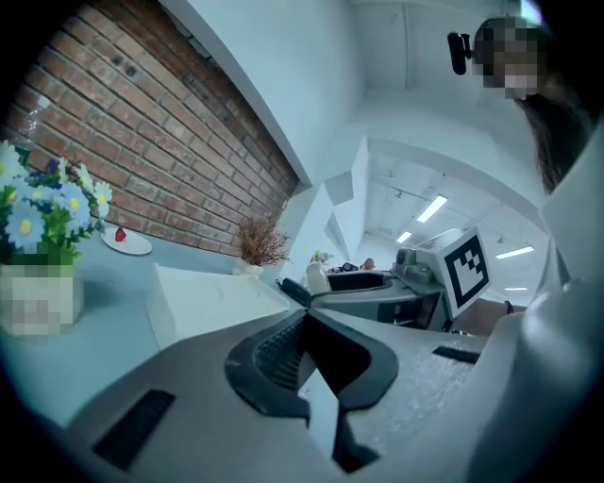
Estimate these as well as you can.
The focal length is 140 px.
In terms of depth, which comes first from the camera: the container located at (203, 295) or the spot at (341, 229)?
container located at (203, 295)
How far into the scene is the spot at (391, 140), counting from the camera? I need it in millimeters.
970
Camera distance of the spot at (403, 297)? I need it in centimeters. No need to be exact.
10
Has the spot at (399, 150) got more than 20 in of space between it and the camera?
Yes
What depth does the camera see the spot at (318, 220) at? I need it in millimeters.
1136
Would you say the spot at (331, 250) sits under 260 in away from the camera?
Yes
